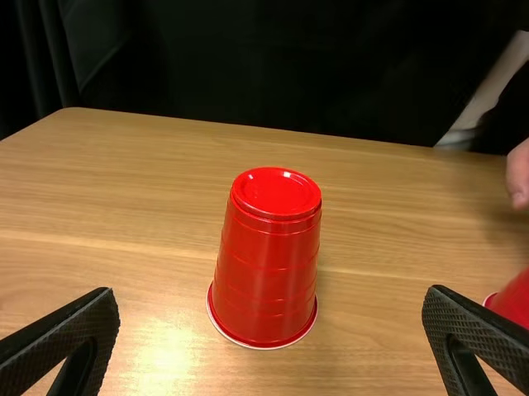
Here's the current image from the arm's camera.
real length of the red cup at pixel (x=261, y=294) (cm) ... 13.6
